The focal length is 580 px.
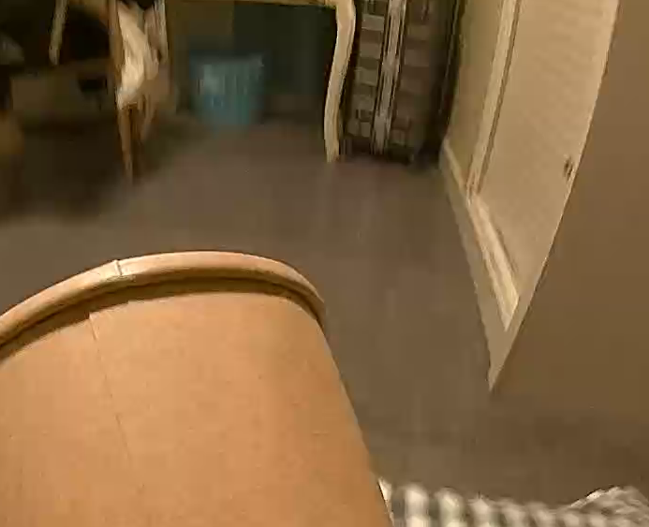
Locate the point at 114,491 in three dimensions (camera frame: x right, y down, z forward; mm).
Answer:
(-28, 31, 71)

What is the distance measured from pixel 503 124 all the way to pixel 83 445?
1584 mm

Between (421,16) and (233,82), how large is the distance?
29.72 inches

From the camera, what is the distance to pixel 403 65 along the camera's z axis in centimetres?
190.0

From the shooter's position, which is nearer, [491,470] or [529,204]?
[491,470]

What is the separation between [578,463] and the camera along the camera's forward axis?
101.0 cm

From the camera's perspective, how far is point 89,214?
1542mm

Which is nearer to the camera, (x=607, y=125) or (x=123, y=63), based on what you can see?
(x=607, y=125)

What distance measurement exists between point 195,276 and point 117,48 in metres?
1.587

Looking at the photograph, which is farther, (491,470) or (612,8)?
(491,470)

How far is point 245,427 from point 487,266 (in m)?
1.367

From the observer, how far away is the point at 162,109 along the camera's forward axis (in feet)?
7.606

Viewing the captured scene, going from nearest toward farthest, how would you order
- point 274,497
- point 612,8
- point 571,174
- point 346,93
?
point 274,497 → point 612,8 → point 571,174 → point 346,93

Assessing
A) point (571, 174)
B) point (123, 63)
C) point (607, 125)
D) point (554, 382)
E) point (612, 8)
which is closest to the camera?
point (612, 8)

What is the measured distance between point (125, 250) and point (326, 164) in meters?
0.870

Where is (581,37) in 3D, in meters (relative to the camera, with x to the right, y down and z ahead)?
(0.503, -0.451, 0.978)

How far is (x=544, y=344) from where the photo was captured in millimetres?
1044

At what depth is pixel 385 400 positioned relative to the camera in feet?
3.565

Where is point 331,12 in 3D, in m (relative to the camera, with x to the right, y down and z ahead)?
(0.066, -0.935, 2.012)

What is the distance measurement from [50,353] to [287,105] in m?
2.349

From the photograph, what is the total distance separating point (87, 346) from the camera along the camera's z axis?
0.263 feet

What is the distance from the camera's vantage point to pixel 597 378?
1.067m

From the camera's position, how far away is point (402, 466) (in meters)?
0.949
